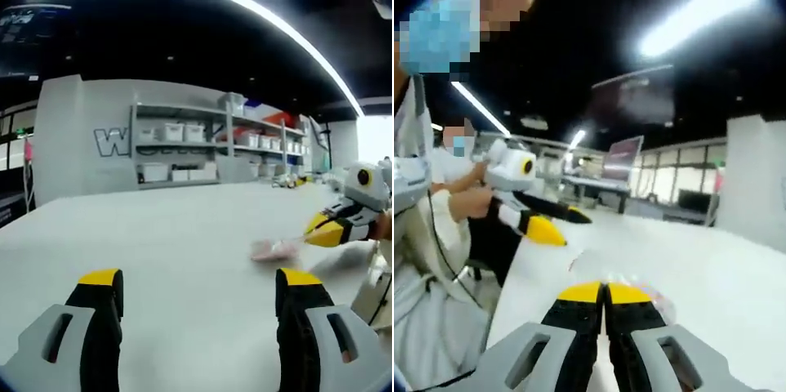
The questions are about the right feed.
<question>Which one is closer up, the point at (x=736, y=138) or the bag seen at (x=609, y=265)?
1. the point at (x=736, y=138)
2. the bag seen at (x=609, y=265)</question>
<answer>2.</answer>
<question>Need depth of the point at (x=687, y=201) from the camera.
1. 3.1 feet
2. 11.2 feet
3. 5.8 feet
4. 1.6 feet</question>
<answer>2.</answer>
<question>what's the real distance the bag seen at (x=609, y=265) to the point at (x=665, y=200)
1. 9.6 feet
2. 15.3 feet</question>
<answer>2.</answer>
